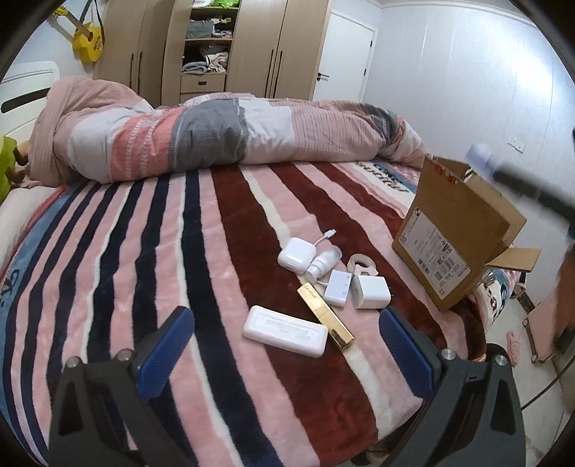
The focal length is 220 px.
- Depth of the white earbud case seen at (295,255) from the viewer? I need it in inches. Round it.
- Looks like 11 in.
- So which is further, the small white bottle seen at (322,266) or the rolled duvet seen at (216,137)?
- Probably the rolled duvet.
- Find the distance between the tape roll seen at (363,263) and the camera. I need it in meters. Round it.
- That's 0.31 m.
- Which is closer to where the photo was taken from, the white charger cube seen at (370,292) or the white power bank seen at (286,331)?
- Closer: the white power bank
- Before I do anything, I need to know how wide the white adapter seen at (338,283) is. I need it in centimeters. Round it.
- That'd be about 3 cm.
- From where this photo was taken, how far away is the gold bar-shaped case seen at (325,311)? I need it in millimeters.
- It's 242 mm away.
